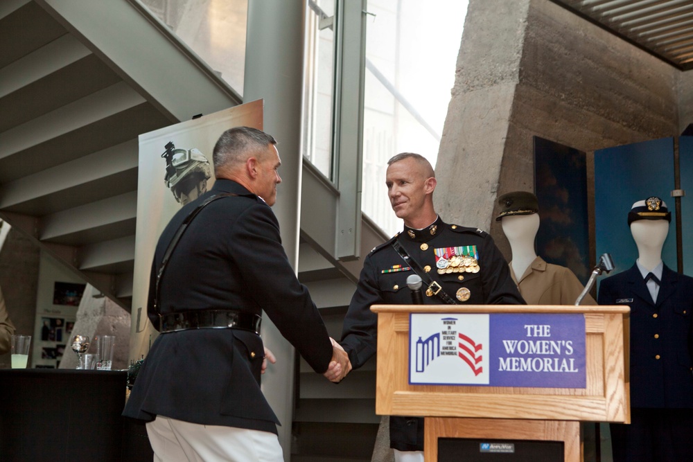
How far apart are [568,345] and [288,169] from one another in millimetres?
2272

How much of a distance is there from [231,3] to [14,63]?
1761mm

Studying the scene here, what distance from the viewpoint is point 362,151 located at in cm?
516

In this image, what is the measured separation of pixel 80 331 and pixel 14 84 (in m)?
3.60

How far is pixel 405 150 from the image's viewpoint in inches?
207

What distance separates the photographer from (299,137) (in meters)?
4.06

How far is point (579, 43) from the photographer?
513cm

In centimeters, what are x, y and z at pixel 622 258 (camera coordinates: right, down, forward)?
(153, 15, 442)

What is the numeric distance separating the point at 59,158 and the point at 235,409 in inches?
169

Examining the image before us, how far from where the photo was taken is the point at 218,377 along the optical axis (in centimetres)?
218

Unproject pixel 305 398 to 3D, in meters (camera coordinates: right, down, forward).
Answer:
(-0.32, 1.29, 6.17)

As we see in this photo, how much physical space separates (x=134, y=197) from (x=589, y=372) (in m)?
4.54

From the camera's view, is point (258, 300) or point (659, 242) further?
point (659, 242)

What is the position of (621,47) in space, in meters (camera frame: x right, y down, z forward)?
(1.86, -1.24, 5.42)

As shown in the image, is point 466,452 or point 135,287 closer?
point 466,452

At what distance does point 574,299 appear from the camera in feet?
12.8

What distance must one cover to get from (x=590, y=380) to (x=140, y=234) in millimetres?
3196

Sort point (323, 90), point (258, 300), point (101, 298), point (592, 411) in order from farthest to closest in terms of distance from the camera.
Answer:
point (101, 298), point (323, 90), point (258, 300), point (592, 411)

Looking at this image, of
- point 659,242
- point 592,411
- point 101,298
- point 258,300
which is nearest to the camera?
point 592,411

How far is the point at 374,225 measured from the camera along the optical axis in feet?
17.0

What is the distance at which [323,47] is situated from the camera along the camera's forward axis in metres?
5.15

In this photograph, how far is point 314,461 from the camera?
20.2ft
